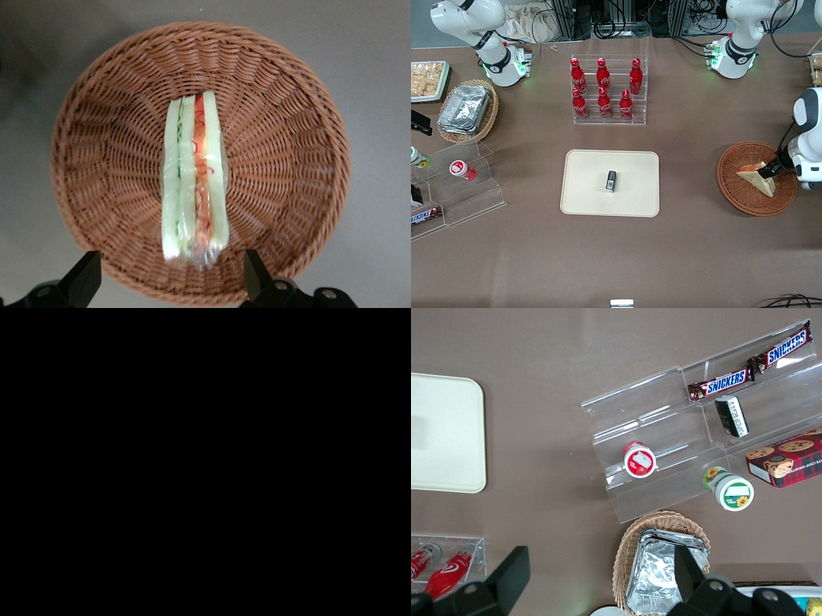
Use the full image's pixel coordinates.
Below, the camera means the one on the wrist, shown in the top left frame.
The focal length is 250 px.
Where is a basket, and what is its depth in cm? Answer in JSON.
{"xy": [289, 161], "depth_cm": 27.8}
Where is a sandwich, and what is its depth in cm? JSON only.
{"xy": [195, 179], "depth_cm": 19.4}
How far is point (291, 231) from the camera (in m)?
0.281
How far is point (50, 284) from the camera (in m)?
0.104
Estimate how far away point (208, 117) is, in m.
0.228
